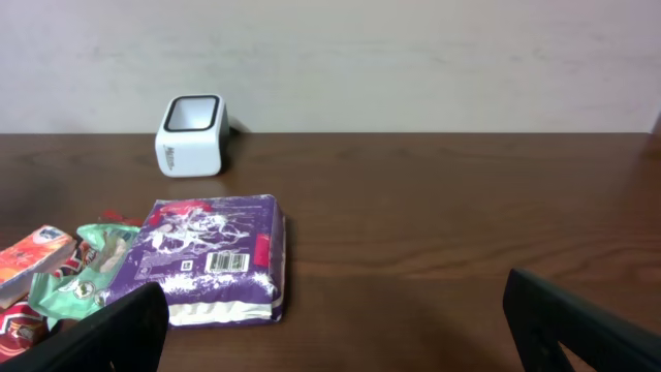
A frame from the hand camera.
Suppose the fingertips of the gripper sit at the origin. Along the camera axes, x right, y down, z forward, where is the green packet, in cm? (-19.6, 5.0, 15.4)
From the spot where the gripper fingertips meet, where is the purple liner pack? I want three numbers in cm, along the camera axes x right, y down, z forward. (-9.4, 1.6, 16.9)
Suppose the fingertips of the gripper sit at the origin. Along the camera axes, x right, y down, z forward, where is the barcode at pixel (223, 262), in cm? (-7.9, 2.5, 15.9)
